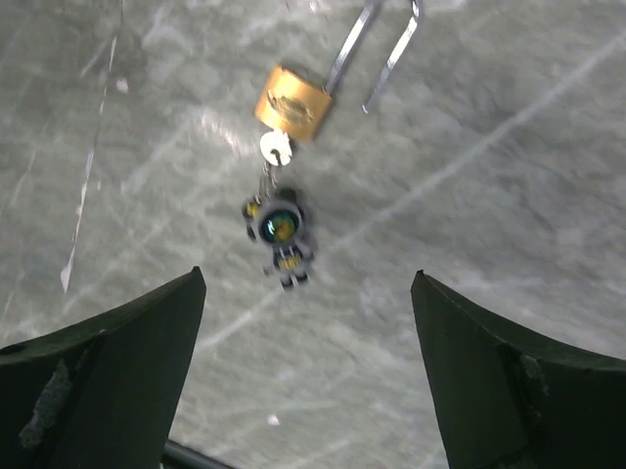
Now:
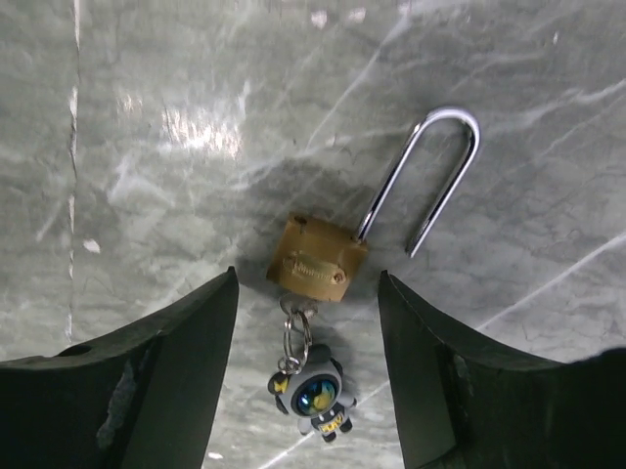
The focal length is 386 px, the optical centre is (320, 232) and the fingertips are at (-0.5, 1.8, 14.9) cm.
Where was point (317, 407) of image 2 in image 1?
[279, 238]
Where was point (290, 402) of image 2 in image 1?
[258, 226]
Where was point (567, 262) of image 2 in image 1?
[485, 132]
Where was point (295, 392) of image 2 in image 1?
[263, 217]
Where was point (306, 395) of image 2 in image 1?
[271, 222]
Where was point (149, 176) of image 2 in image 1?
[176, 26]
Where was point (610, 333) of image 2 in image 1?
[521, 207]
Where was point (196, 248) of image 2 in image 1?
[202, 94]
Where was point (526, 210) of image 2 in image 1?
[454, 81]
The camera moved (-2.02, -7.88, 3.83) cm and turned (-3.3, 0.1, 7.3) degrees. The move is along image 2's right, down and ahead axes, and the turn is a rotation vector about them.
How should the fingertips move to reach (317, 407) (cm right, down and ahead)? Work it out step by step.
In image 1: (279, 238)
Lens distortion: small
Corrected for the turn = (279, 238) rotated by (3.3, -0.1, -7.3) degrees = (278, 221)
Disparity in y = 221 - 407 = -186 px
Pixels from centre = 221 - 232 = -11 px
Depth = (focal length * move down - pixels from centre * move ahead) / disparity = (386 * (-7.88) - (-11) * 3.83) / (-186) = (-3041.68 - (-42.13)) / (-186) = -2999.55 / (-186) = 16.1 cm
Right of the camera = (x - centre x) * depth / focal length = (317 - 320) * 16.1 / 386 = -0.1 cm
Down from the camera = (y - centre y) * depth / focal length = (407 - 232) * 16.1 / 386 = 7.3 cm
Offset = (right, down, depth) - fingertips = (-0.1, 7.3, 16.1) - (-0.5, 1.8, 14.9) = (0.4, 5.5, 1.2) cm
Would closing now pinch that exact spot? no
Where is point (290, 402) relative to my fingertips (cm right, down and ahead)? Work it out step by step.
In image 1: (258, 226)
Lens distortion: small
Corrected for the turn = (258, 226) rotated by (3.3, -0.1, -7.3) degrees = (256, 212)
Disparity in y = 212 - 402 = -190 px
Pixels from centre = 212 - 232 = -20 px
Depth = (focal length * move down - pixels from centre * move ahead) / disparity = (386 * (-7.88) - (-20) * 3.83) / (-190) = (-3041.68 - (-76.6)) / (-190) = -2965.08 / (-190) = 15.6 cm
Right of the camera = (x - centre x) * depth / focal length = (290 - 320) * 15.6 / 386 = -1.2 cm
Down from the camera = (y - centre y) * depth / focal length = (402 - 232) * 15.6 / 386 = 6.9 cm
Offset = (right, down, depth) - fingertips = (-1.2, 6.9, 15.6) - (-0.5, 1.8, 14.9) = (-0.7, 5.1, 0.7) cm
Would closing now pinch that exact spot? no
